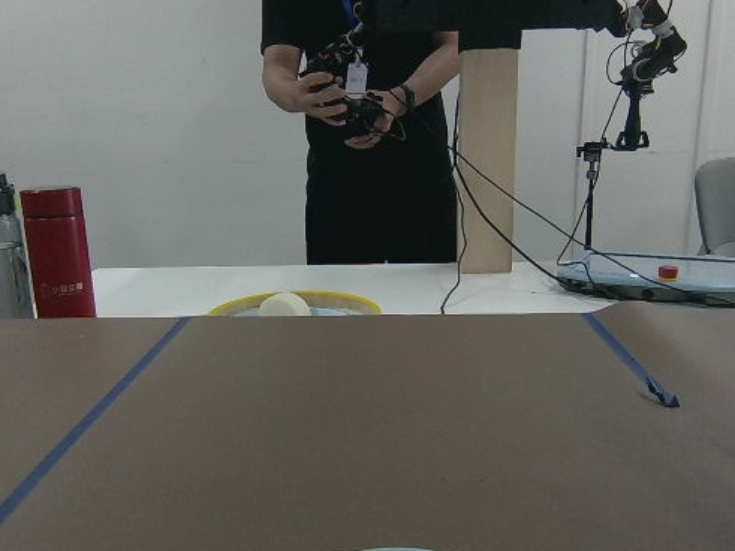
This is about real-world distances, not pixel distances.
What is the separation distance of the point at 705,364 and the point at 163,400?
16.75 inches

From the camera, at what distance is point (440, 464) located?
413 mm

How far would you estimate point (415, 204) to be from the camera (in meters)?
1.631

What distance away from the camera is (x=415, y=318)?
0.692m

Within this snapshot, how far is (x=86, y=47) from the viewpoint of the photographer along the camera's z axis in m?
2.437

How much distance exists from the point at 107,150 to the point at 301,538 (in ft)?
7.975

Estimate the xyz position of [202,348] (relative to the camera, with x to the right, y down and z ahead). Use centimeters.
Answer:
(-14.8, 6.5, 62.1)

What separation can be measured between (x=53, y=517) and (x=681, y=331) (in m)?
0.532

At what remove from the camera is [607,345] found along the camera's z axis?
1.982ft

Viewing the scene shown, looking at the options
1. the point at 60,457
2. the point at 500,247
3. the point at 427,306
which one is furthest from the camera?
the point at 500,247

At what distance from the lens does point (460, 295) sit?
1149 mm

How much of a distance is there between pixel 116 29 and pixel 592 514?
98.00 inches

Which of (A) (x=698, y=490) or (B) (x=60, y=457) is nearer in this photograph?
(A) (x=698, y=490)

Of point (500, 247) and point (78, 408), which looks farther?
point (500, 247)

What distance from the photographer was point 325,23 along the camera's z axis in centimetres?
165.6

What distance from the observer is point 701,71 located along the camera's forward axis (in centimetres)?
247.7

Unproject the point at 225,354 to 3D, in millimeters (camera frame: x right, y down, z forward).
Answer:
(-125, 69, 607)

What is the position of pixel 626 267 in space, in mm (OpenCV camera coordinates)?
(433, -14, 1166)

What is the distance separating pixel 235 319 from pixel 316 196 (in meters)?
1.011

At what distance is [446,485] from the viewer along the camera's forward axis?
39.1 cm

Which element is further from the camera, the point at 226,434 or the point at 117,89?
the point at 117,89

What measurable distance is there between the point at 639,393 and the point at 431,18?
0.870m

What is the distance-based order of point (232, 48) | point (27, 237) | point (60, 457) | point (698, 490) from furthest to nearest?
1. point (232, 48)
2. point (27, 237)
3. point (60, 457)
4. point (698, 490)
